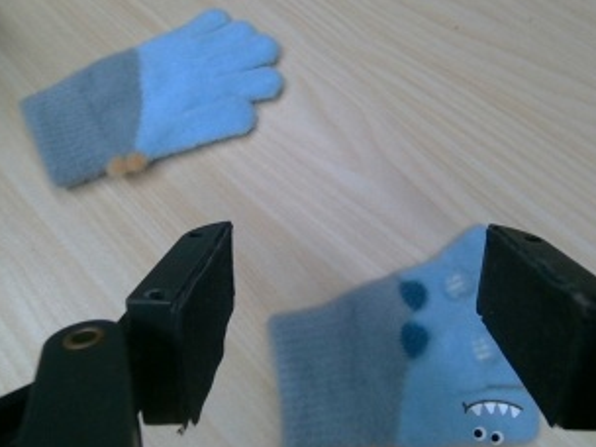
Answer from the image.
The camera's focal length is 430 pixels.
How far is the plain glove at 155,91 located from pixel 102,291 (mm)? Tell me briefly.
The distance of the plain glove at 155,91 from pixel 102,291 is about 106 millimetres.

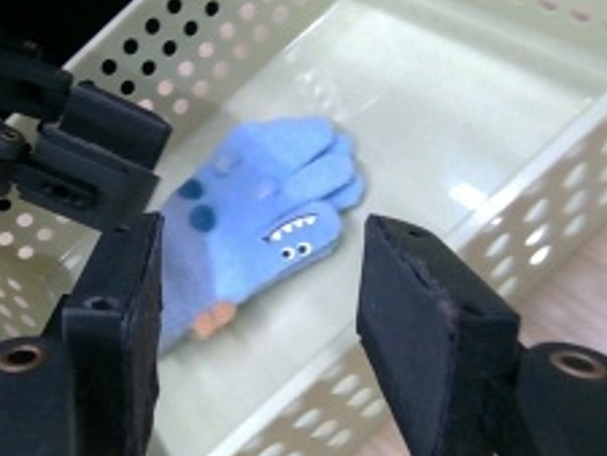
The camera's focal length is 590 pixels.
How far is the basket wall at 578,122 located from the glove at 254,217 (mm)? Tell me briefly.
The distance of the basket wall at 578,122 from the glove at 254,217 is about 137 millimetres.

